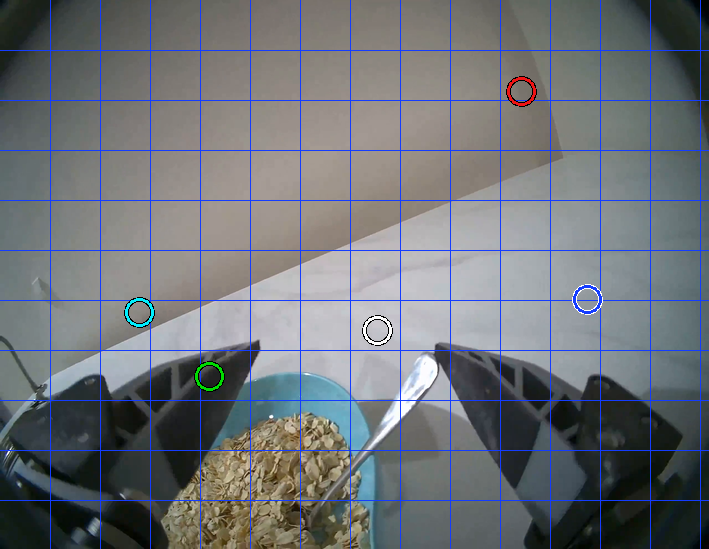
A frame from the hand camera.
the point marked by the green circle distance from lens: 75 millimeters.
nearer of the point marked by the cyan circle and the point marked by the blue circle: The point marked by the blue circle.
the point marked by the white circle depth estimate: 315 millimeters.
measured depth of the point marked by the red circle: 721 millimeters.
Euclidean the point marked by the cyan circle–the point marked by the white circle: 1099 millimeters.
